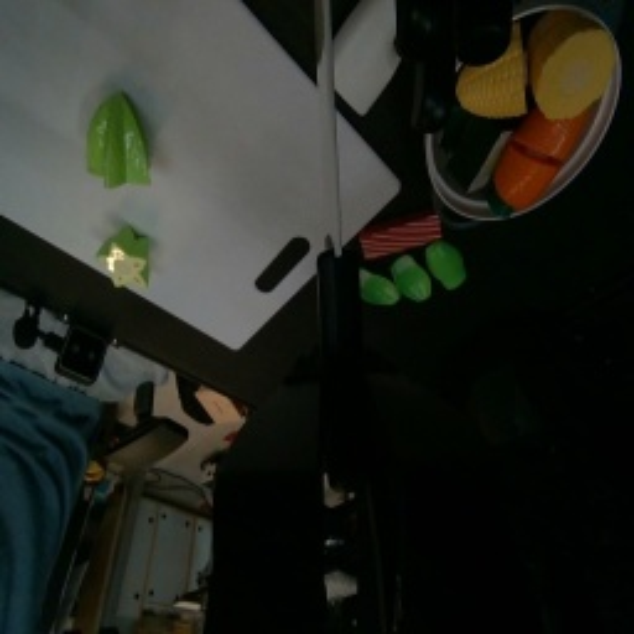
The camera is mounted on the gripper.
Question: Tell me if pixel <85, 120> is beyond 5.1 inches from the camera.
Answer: yes

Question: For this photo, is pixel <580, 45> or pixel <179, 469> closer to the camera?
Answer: pixel <580, 45>

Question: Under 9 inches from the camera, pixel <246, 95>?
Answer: no

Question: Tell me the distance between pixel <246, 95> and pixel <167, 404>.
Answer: 74.1 inches

